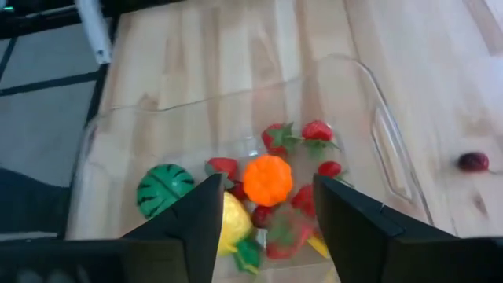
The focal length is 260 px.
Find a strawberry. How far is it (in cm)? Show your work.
Pixel: (331, 168)
Opposite edges: (317, 169), (341, 169)
Size in pixels = 341 - 317 = 24 px
Real size ≈ 2.3 cm
Depth = focal length * real size / size in pixels = 260 * 2.3 / 24 = 24.9 cm
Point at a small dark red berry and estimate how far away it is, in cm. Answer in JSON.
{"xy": [474, 160], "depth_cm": 23.8}
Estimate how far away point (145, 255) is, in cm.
3.8
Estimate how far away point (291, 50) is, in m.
0.354
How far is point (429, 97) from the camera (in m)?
0.290
